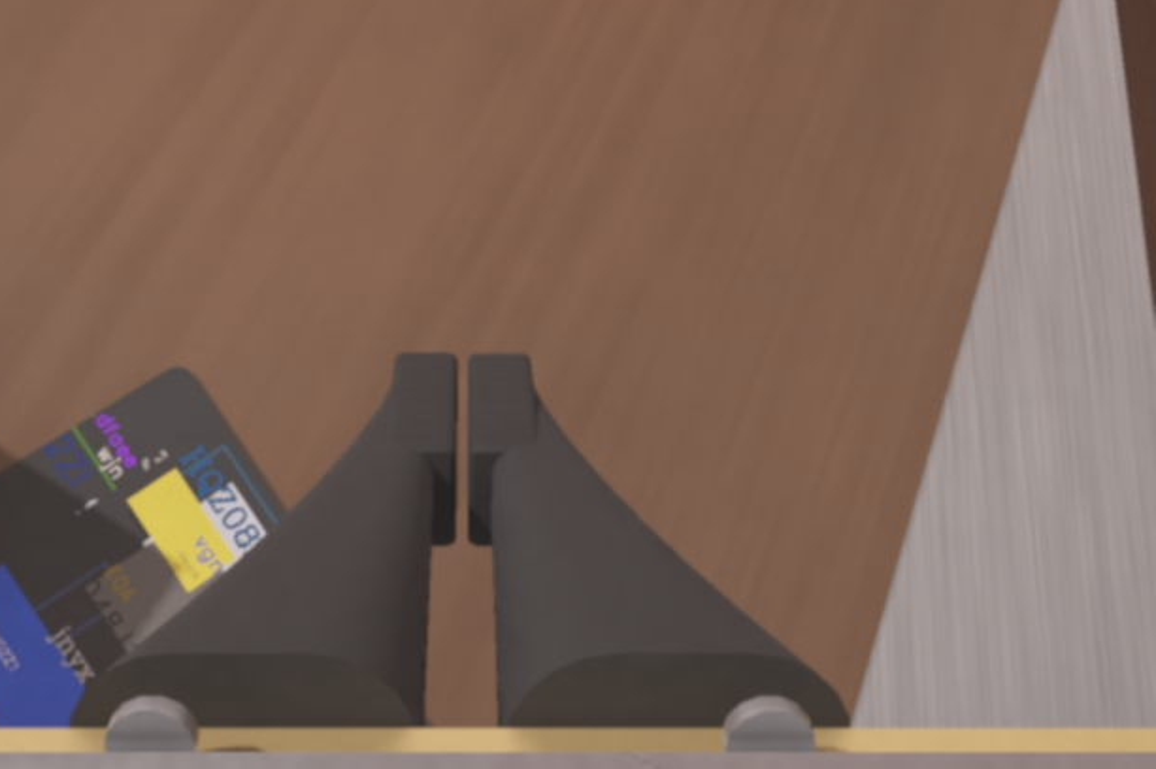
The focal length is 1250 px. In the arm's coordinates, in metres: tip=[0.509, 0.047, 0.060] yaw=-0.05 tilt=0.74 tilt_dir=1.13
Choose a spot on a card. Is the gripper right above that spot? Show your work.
Card: at (85, 547)
Where the gripper would land if it went straight down: (287, 505)
Offset right in the image: about -0.032 m
Offset up in the image: about -0.009 m
Image right, in the arm's axes = (cos(yaw), sin(yaw)) = (cos(-0.05), sin(-0.05)) = (0.999, -0.050)
Image up, in the arm's axes = (-sin(yaw), cos(yaw)) = (0.050, 0.999)
Move = offset right * image right + offset up * image up = -0.032 * (0.999, -0.050) + (-0.009) * (0.050, 0.999) = (-0.032, -0.007) m
Target = tip + move = (0.509, 0.047) + (-0.032, -0.007) = (0.477, 0.040) m
Distance to move = sqrt((-0.032)^2 + (-0.007)^2) = 0.033 m
Lined up (within 0.02 m)? 0.033 >= 0.02, so no
